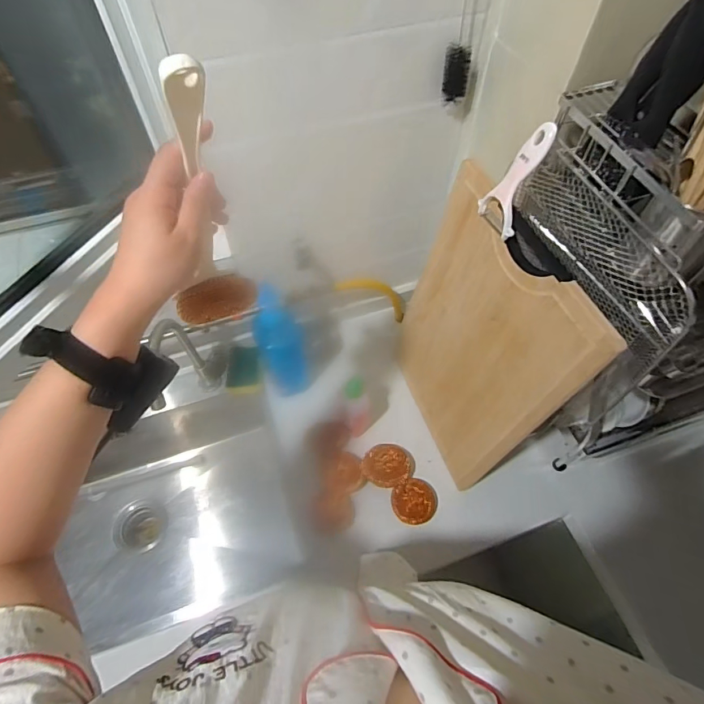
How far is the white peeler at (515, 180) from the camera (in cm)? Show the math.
Endpoints: (552, 122), (501, 238)
Physical size ~ 14.7 cm
Apparent size = sqrt((552 - 501)**2 + (238 - 122)**2) = 127 px
Focal length ~ 440 px
Distance = focal length * physical size / apparent size = 440 * 14.7 / 127 = 50.9 cm
